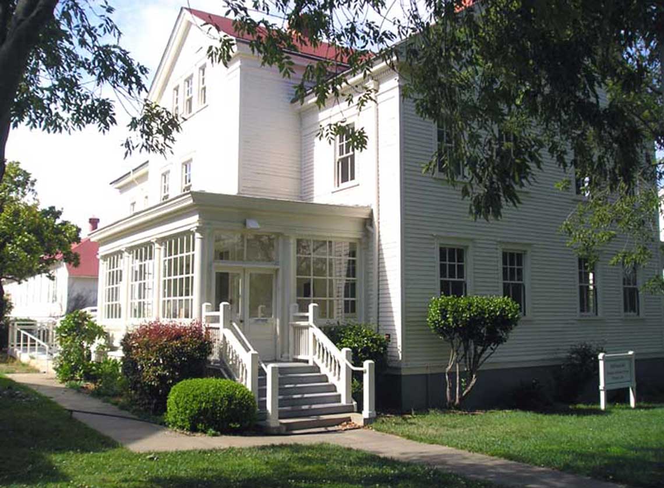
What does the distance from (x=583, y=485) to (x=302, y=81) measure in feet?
22.9

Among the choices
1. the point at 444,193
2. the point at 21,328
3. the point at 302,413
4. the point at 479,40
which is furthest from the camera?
the point at 21,328

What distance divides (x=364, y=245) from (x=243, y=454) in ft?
25.1

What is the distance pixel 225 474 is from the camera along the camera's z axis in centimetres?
876

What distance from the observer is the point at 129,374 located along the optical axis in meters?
14.5

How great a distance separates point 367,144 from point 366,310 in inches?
159

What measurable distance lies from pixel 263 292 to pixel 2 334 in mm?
20398

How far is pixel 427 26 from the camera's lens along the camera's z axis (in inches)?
406

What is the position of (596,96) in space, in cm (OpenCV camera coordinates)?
(348, -194, 908)

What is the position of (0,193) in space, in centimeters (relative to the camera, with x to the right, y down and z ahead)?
(-1343, -203, 2800)

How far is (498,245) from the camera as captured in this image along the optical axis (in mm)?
17750

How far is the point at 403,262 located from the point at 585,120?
684 cm

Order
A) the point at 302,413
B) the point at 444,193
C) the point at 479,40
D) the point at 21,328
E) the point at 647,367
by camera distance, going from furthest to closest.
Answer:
the point at 21,328
the point at 647,367
the point at 444,193
the point at 302,413
the point at 479,40

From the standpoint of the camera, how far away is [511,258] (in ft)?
59.9

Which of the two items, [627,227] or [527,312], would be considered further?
[527,312]

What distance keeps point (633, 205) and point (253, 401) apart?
919cm

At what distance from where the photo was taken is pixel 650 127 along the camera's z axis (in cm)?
1352

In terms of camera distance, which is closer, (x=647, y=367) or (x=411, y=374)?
(x=411, y=374)

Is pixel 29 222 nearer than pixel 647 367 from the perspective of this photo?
No

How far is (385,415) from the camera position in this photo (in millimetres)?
14695

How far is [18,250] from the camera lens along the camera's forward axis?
27.9 meters

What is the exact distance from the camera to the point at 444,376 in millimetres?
16234

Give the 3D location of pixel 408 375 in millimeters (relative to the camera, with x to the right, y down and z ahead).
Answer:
(1710, 2961, 15531)
